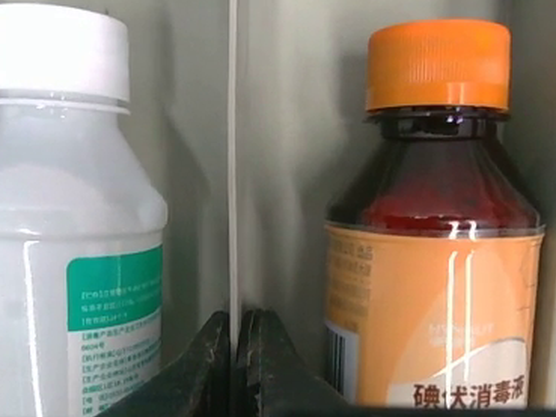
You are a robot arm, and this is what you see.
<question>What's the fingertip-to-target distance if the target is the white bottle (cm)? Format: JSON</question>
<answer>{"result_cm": 5.8}</answer>
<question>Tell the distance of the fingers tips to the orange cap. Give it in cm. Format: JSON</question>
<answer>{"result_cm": 7.5}</answer>
